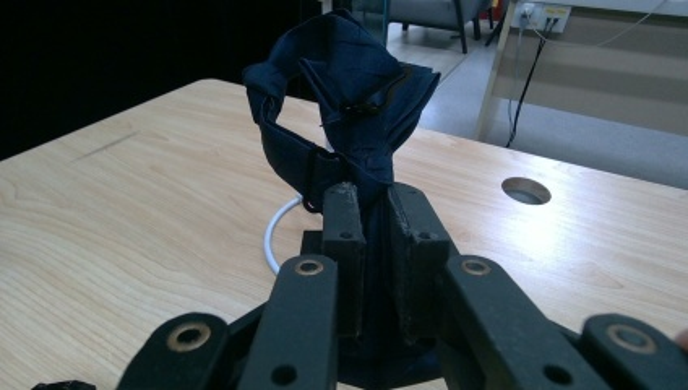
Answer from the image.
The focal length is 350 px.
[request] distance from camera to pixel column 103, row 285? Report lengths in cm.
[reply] ~27.4 centimetres
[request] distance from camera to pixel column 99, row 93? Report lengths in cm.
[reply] ~106.5 centimetres
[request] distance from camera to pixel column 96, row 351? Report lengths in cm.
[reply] ~23.2 centimetres
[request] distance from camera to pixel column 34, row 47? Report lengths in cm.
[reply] ~89.0 centimetres
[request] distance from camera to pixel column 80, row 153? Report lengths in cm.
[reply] ~42.6 centimetres
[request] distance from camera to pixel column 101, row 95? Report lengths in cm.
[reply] ~107.0 centimetres
